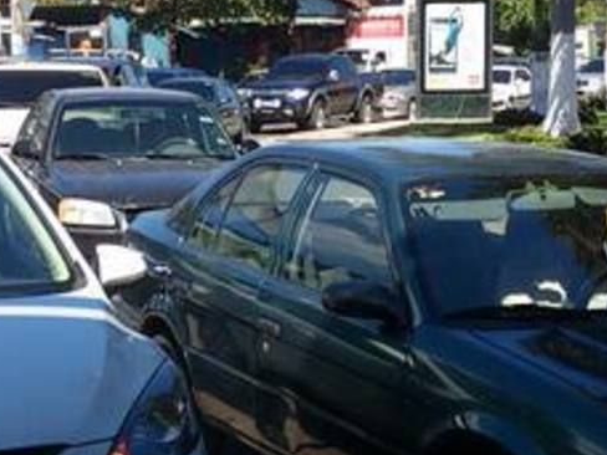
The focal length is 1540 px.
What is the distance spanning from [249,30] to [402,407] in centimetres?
5164

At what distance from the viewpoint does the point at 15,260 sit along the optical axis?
514cm

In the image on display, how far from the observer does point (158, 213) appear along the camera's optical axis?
7.82 m

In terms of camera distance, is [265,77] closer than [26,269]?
No

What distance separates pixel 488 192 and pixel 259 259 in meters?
1.03

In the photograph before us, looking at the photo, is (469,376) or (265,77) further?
(265,77)

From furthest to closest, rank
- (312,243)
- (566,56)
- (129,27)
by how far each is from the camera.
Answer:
1. (129,27)
2. (566,56)
3. (312,243)

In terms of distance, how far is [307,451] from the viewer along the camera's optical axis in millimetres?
5674

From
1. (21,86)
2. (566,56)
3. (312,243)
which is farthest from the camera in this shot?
(566,56)

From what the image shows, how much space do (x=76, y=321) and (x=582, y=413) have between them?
4.93 ft

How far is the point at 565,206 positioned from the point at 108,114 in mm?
6979

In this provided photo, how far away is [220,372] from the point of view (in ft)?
20.9

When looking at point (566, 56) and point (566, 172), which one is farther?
point (566, 56)

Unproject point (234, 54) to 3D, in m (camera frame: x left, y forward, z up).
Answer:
(2.55, 56.81, 6.40)

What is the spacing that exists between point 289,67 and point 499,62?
678 inches

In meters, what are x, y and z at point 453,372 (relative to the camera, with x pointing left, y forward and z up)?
(-0.47, 4.92, -0.46)

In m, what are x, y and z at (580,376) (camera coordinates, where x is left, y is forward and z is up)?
(-0.83, 4.70, -0.45)

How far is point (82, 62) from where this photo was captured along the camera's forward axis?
1744cm

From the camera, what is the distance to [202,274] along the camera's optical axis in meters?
6.65

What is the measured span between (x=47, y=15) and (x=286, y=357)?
192ft

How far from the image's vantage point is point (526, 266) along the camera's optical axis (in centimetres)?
559

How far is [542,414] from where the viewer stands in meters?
4.54

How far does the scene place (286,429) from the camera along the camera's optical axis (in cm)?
582
